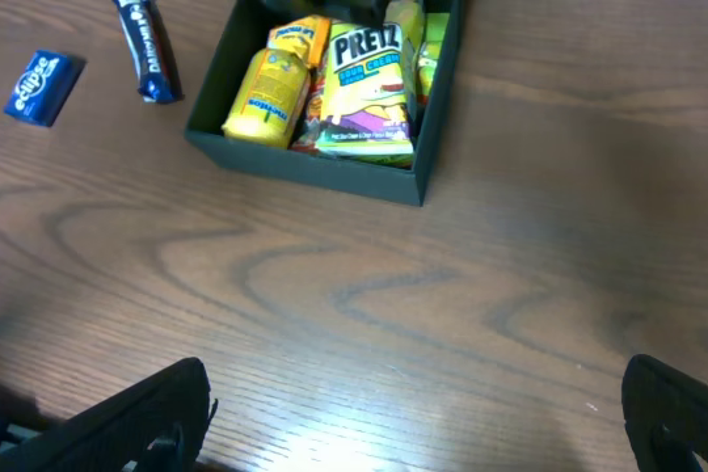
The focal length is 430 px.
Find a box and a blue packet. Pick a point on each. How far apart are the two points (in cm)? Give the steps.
Box: pixel (393, 184), depth ≈ 34.9 cm
Blue packet: pixel (43, 85), depth ≈ 43.4 cm
Gap in the image plane ≈ 38.0 cm
Depth gap = 43.4 - 34.9 = 8.5 cm
Distance = √(gap in the image plane² + depth gap²) = √(38.0² + 8.5²) = 38.9 cm
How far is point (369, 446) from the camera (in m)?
0.345
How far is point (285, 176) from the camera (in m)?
0.399
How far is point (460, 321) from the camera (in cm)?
36.6
